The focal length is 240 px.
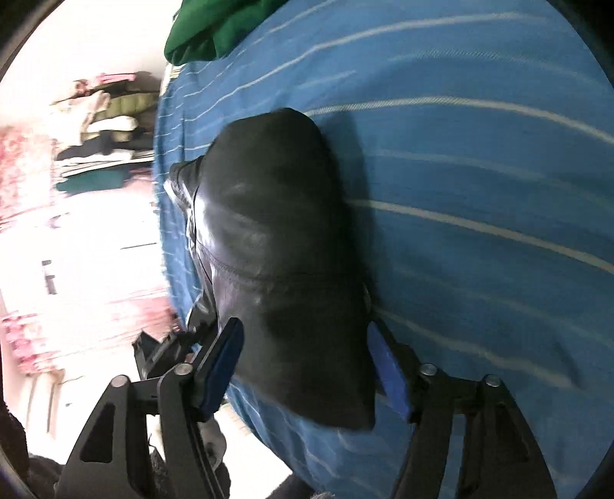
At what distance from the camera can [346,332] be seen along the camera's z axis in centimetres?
11.4

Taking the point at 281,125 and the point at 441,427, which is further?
the point at 281,125

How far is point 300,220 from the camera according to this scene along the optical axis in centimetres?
11.7

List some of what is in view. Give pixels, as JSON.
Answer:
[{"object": "bedspread", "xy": [480, 192]}]

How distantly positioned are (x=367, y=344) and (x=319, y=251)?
5.5 cm

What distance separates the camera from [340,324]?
11.5 cm

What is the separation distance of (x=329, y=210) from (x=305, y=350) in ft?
0.244

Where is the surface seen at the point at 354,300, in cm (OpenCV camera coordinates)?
(2.5, 2.1, 11.9)

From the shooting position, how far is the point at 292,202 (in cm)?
11.9

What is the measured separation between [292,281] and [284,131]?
86 mm

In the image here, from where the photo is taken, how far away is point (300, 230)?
0.117 meters

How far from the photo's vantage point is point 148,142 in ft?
4.551

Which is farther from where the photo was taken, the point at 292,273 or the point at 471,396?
the point at 292,273

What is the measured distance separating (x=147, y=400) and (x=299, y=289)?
0.086 metres

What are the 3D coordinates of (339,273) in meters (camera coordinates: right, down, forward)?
(0.017, 0.007, 0.118)

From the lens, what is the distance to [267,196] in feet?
0.392

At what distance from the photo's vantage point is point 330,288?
117mm
